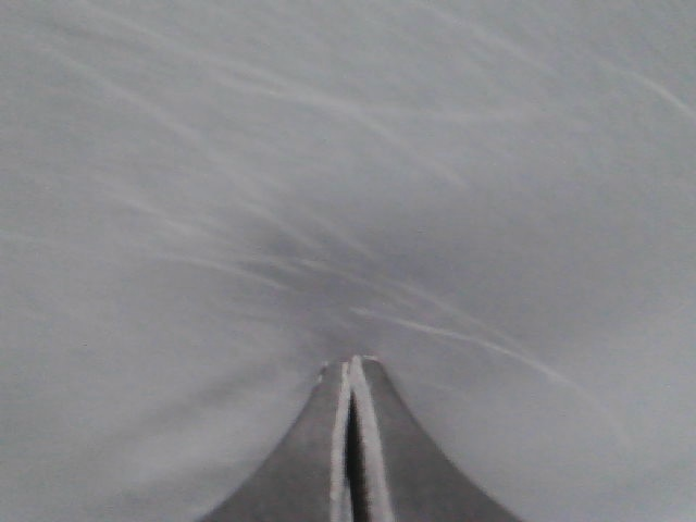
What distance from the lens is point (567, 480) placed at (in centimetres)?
13.5

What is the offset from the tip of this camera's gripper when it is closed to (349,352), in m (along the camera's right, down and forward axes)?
(-0.001, -0.008, 0.005)

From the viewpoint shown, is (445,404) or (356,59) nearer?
(356,59)

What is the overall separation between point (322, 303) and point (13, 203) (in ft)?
0.200

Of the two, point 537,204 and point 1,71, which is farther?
point 537,204

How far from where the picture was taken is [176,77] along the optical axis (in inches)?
3.57

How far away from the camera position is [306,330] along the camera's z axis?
120 millimetres

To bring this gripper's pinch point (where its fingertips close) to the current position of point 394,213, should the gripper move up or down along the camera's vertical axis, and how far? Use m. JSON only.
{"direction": "up", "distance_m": 0.039}

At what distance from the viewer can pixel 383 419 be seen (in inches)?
3.42

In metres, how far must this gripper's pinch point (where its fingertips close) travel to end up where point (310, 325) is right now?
0.018

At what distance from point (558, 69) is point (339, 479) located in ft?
0.258

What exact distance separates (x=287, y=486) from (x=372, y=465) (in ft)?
0.043

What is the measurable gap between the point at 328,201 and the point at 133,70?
0.040 meters

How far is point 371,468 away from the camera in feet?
0.245

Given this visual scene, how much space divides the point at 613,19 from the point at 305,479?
0.292ft

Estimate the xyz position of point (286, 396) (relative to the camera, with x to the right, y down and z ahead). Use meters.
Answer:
(-0.015, 0.034, 0.122)

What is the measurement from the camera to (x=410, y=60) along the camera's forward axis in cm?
9.5

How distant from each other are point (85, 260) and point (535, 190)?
0.286 ft

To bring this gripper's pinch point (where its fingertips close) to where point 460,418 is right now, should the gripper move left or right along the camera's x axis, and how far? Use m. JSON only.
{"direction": "right", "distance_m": 0.025}

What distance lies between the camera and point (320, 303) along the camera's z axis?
0.386 feet

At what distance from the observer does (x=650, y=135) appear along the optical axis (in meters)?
0.102

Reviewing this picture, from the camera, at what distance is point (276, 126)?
97 mm

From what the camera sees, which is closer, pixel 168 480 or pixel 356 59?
pixel 356 59

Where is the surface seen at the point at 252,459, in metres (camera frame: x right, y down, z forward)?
(-0.023, 0.049, 0.125)

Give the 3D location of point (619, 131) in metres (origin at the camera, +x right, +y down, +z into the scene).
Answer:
(0.051, -0.023, 0.102)
